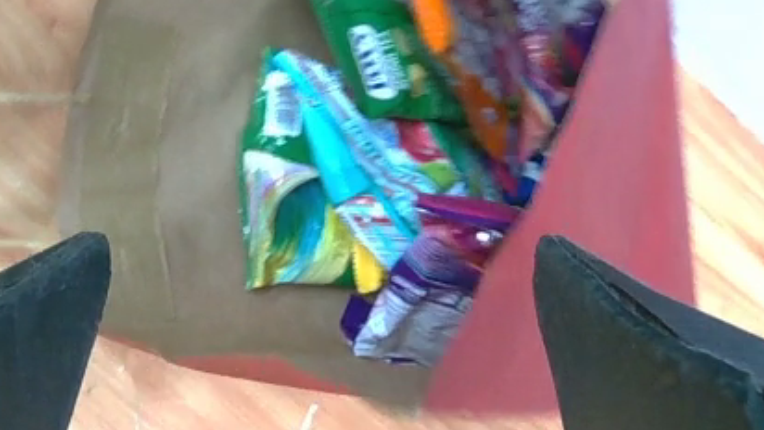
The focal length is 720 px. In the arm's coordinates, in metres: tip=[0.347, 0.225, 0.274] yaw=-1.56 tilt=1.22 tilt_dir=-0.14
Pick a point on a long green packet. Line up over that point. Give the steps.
Long green packet: at (351, 25)
Where the gripper would land: (159, 336)
Gap right in the picture ~ 0.073 m
Gap up in the picture ~ 0.149 m
Picture right, in the arm's axes = (cos(yaw), sin(yaw)) = (cos(-1.56), sin(-1.56)) = (0.011, -1.000)
Picture up, in the arm's axes = (-sin(yaw), cos(yaw)) = (1.000, 0.011)
Move = gap right * picture right + gap up * picture up = 0.073 * (0.011, -1.000) + 0.149 * (1.000, 0.011) = (0.150, -0.071) m
New position = tip + move = (0.347, 0.225) + (0.150, -0.071) = (0.497, 0.154) m
Distance to move = sqrt(0.150**2 + (-0.071)**2) = 0.166 m
Lined up before the move (within 0.02 m)? 0.166 >= 0.02, so no
